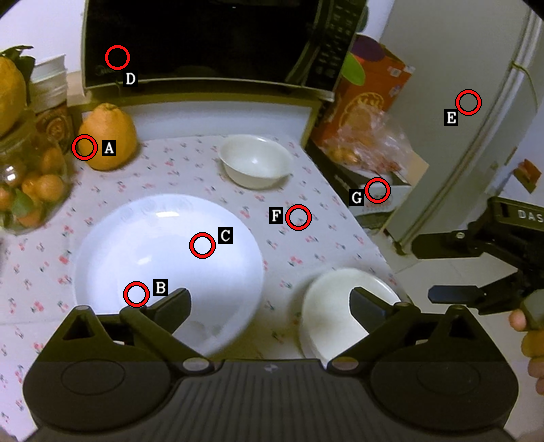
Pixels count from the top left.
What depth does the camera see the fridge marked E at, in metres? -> 0.469
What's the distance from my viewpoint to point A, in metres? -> 0.275
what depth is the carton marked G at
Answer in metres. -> 0.647
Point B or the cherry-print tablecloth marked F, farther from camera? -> cherry-print tablecloth marked F
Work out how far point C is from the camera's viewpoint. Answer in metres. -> 0.258
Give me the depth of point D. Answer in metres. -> 0.240
